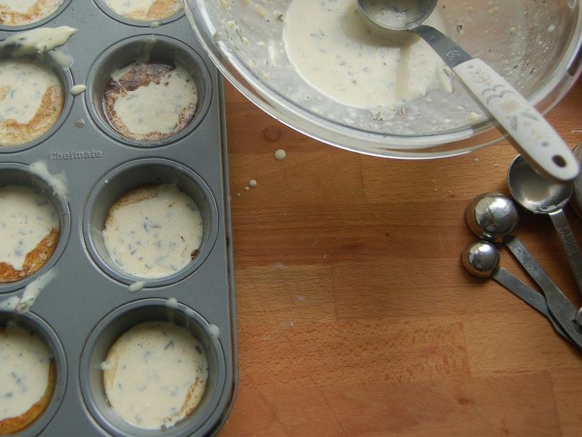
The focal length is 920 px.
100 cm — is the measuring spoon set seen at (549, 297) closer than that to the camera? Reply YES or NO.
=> YES
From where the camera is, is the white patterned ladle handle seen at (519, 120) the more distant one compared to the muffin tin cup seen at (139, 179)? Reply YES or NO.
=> NO
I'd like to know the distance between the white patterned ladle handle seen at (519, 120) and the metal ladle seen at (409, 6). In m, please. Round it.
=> roughly 0.14 m
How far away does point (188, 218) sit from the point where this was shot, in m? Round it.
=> roughly 0.51 m
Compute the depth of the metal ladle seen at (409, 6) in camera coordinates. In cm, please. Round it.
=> roughly 53 cm
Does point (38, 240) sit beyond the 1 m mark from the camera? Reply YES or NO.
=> NO
